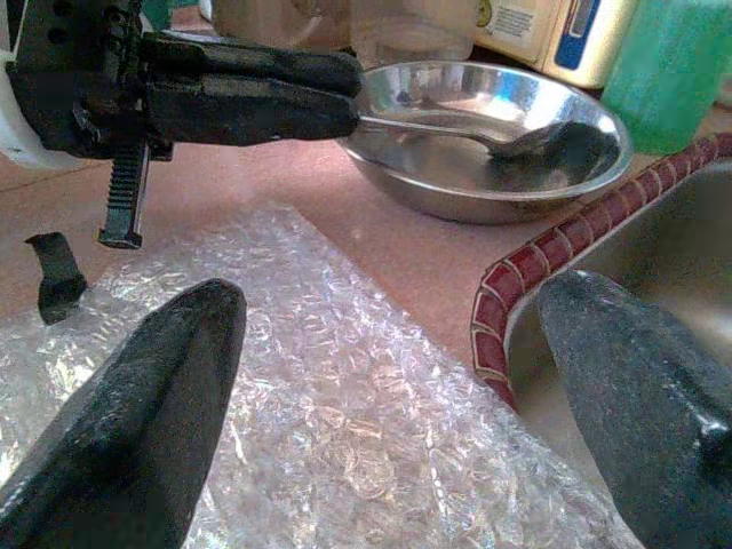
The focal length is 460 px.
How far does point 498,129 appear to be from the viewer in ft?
0.985

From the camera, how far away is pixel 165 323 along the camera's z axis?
74 mm

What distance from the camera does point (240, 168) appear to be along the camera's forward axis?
260mm

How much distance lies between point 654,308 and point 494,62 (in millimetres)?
335

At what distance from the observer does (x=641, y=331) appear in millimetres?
71

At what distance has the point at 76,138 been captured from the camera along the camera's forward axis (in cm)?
15.8

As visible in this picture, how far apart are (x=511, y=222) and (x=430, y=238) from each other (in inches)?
1.61

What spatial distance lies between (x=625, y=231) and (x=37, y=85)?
0.280 metres

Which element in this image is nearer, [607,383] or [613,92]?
[607,383]

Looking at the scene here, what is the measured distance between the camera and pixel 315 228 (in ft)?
0.671

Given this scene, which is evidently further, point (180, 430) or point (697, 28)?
point (697, 28)

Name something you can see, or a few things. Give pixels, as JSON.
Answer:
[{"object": "metal spoon", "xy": [458, 129]}]

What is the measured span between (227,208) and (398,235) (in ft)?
0.287

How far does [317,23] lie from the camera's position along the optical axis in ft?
1.124

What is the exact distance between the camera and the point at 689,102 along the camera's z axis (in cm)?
26.0

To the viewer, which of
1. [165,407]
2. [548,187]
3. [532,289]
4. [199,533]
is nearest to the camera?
[165,407]

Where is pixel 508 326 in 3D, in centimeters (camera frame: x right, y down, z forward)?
(6.2, 2.5, 20.2)

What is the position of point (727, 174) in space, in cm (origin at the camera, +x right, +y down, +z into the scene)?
(23.9, -6.3, 30.5)
